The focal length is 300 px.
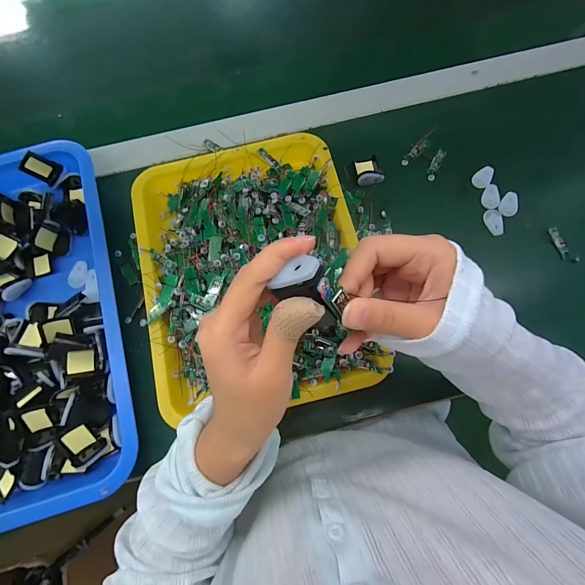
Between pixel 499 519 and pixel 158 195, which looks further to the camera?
pixel 158 195

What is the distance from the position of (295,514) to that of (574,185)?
560mm

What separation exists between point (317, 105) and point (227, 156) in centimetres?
16.4

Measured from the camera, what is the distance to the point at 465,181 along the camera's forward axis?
1.361 feet

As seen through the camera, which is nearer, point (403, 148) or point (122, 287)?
point (122, 287)

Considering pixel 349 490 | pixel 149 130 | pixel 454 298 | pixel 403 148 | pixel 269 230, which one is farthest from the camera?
pixel 149 130

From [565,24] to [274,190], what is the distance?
4.194 feet

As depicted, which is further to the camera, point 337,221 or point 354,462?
point 337,221

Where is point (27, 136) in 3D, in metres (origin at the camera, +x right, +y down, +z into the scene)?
(-0.424, -0.249, 0.480)

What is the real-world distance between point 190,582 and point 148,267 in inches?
11.78

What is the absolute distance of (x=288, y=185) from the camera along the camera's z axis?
1.243ft

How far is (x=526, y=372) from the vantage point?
0.180 metres

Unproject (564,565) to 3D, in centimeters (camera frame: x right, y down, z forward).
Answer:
(15.0, 15.1, 16.6)

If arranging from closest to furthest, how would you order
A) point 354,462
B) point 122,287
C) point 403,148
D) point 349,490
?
1. point 349,490
2. point 354,462
3. point 122,287
4. point 403,148

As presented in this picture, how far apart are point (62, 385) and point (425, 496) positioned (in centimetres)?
37.6

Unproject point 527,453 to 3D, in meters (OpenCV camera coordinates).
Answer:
(0.202, 0.139, 0.259)

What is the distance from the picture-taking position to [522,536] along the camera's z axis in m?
0.185

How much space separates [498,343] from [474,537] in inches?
5.08

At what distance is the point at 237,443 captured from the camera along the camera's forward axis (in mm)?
180

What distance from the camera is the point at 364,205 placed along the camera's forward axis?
0.405m

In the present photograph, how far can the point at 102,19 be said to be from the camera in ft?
1.627

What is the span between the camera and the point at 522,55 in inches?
18.13

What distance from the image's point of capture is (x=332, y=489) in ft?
0.844
